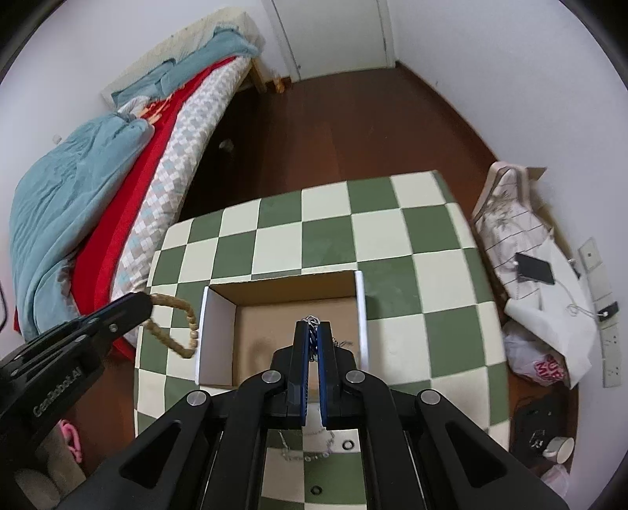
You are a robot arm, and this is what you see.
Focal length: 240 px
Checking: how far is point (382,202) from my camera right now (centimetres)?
35.2 centimetres.
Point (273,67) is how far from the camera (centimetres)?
151.1 centimetres.
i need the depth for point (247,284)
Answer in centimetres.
Point (247,284) sits about 26.6 centimetres away.
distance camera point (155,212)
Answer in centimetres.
Close to 50.1 centimetres.
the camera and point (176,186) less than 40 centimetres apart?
no
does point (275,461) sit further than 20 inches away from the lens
no
